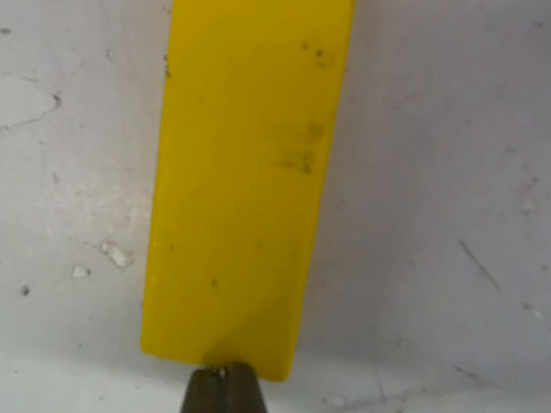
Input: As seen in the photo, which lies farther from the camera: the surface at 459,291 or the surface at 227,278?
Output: surface at 459,291
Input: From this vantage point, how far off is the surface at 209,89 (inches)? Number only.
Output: 3.1
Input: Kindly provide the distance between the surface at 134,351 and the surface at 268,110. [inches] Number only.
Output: 2.7
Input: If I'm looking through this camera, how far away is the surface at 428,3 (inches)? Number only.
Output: 3.6
